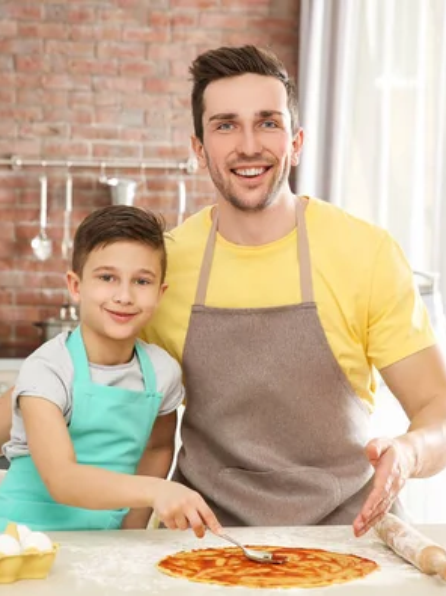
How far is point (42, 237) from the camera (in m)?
4.625
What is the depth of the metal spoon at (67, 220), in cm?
467.6
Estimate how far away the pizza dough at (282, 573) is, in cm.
163.0
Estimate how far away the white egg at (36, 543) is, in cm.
155.2
